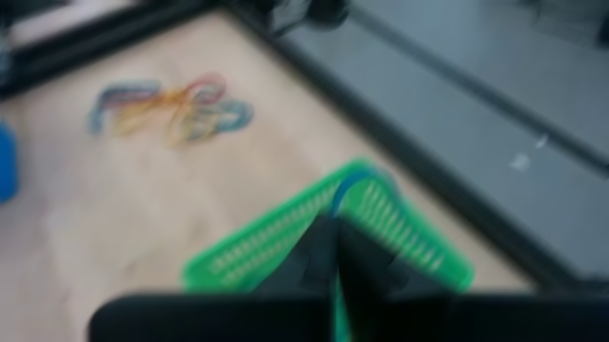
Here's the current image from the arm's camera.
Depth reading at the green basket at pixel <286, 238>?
Approximately 24.6 cm.

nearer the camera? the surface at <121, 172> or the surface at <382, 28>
That would be the surface at <121, 172>.

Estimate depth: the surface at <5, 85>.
38.4 cm, roughly.

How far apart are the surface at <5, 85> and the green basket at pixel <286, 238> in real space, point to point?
Estimated: 41.9 cm.

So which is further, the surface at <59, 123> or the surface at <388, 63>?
My answer is the surface at <388, 63>.

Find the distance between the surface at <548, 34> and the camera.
About 173.6 cm from the camera.

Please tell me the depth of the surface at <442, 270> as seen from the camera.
Somewhere near 20.4 cm.

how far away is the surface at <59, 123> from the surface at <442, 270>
I get 43.0 cm.

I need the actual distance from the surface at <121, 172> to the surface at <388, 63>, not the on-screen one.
They're about 163.1 cm apart.

